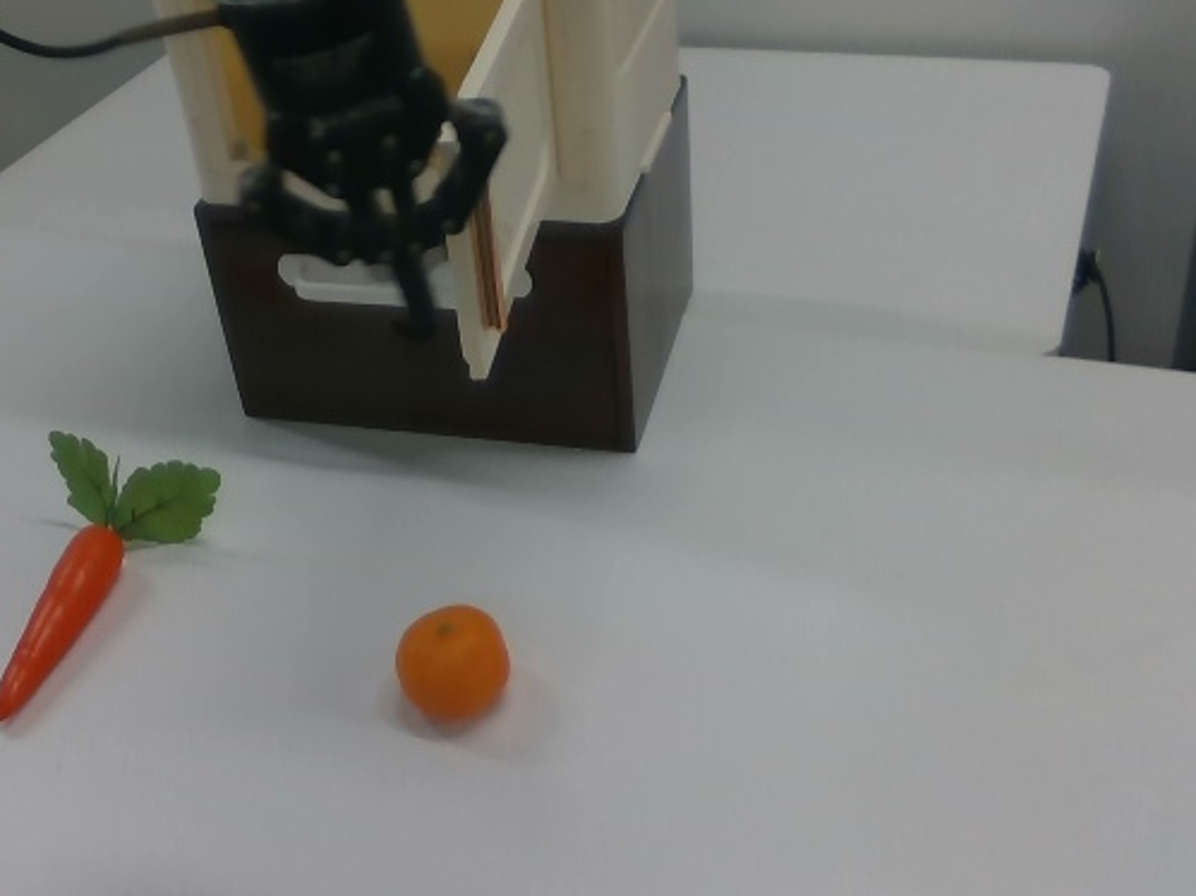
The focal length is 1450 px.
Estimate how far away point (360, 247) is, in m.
0.669
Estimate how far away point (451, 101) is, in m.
0.637
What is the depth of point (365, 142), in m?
0.635
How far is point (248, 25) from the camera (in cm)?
58.5
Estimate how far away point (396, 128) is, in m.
0.627
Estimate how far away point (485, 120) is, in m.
0.637
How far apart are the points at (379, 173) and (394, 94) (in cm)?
3.8
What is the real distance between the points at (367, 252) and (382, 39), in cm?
11.0
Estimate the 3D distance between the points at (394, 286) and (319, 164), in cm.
7.5
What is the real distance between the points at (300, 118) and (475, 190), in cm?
9.1
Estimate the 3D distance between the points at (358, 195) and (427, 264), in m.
0.054
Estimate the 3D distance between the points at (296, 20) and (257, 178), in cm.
9.3
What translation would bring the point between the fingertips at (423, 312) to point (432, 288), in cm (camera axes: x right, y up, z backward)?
0.5, 1.1, 1.5
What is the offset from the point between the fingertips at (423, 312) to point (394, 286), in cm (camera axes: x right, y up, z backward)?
-1.3, 1.2, 1.8
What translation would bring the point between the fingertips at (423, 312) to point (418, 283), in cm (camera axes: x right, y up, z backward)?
-0.2, 1.3, 2.2
